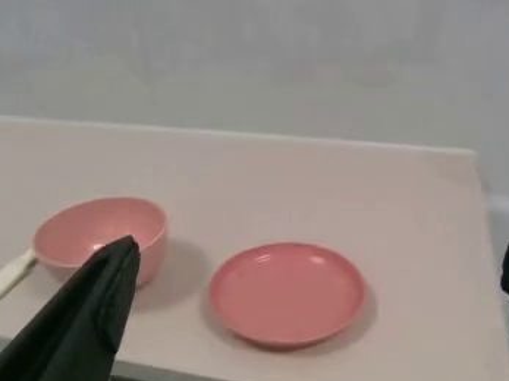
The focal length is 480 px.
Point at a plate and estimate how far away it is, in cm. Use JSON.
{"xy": [288, 293], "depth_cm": 53.8}
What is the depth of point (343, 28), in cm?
77.1
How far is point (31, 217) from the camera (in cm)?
69.4
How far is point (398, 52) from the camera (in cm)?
77.1
